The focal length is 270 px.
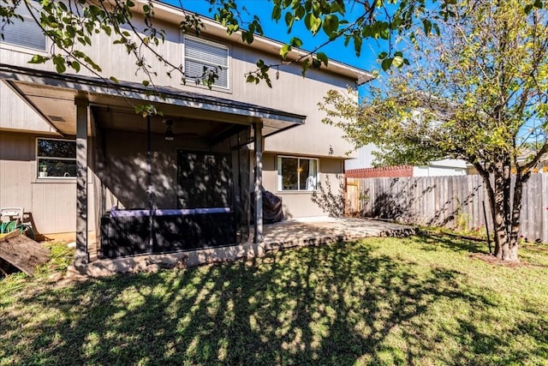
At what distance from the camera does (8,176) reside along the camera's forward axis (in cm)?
632

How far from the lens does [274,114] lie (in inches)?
216

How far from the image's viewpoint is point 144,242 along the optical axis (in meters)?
4.86

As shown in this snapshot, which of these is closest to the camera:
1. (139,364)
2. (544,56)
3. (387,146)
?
(139,364)

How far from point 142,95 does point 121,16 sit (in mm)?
2042

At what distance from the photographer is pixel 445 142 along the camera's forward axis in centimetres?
485

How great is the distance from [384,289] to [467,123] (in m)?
3.21

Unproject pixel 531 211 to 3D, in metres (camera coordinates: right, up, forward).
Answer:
(6.45, -0.71, 6.88)

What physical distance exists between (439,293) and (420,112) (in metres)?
3.31

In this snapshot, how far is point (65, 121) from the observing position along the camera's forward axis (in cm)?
575

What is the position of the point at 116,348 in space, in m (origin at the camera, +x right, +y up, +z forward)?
(-1.47, -1.55, 2.57)

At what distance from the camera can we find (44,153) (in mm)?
6734

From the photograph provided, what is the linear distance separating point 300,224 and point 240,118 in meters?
4.52

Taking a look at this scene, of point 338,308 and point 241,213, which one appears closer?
point 338,308

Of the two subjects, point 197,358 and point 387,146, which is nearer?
point 197,358

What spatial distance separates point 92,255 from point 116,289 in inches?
58.5

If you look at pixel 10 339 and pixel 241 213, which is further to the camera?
pixel 241 213

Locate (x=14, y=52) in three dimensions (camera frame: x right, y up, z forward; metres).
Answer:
(-5.73, 2.87, 6.05)

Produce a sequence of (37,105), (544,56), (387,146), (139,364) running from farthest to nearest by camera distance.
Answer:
(387,146), (37,105), (544,56), (139,364)

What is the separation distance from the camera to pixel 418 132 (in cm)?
543

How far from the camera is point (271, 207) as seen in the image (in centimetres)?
884

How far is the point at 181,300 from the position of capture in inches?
141

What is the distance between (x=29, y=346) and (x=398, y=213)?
1071 cm
